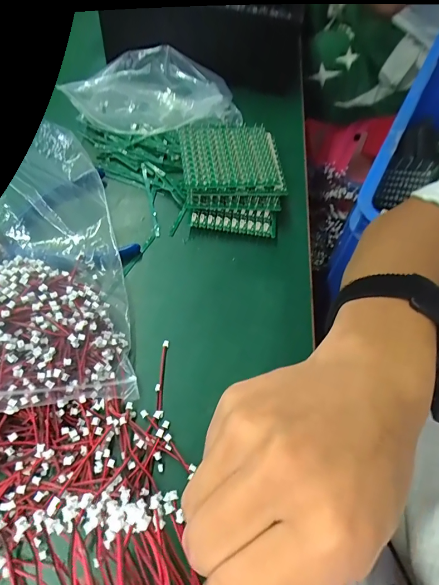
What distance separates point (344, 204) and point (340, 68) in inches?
15.24

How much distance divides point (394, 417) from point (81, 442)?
0.623 ft

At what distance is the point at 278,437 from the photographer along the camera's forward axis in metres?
0.12

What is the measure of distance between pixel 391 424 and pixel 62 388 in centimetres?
19.5

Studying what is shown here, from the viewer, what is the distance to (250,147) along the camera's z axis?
361 millimetres

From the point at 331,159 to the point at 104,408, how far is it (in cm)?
133.2

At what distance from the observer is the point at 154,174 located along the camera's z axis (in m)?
0.38

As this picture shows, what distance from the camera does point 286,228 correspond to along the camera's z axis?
1.169ft

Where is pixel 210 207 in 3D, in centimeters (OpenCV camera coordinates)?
(-0.8, -8.0, 34.5)

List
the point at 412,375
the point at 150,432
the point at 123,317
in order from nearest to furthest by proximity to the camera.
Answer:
1. the point at 412,375
2. the point at 150,432
3. the point at 123,317

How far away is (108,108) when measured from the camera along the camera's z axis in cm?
40.6

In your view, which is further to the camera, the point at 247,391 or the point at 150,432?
the point at 150,432

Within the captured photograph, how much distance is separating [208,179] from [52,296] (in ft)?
0.56

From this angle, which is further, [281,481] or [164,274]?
[164,274]

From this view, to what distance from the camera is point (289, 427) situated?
0.13 metres

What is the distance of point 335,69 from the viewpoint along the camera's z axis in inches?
40.10

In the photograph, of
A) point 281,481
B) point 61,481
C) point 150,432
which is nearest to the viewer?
point 281,481

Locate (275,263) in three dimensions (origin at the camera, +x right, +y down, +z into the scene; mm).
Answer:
(52, -26, 338)

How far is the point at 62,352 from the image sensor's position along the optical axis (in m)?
0.25

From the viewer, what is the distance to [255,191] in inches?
13.49

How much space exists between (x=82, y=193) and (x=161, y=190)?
0.08 meters

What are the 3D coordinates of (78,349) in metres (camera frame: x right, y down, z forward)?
(-0.097, 0.039, 0.251)

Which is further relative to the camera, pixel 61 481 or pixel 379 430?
pixel 61 481
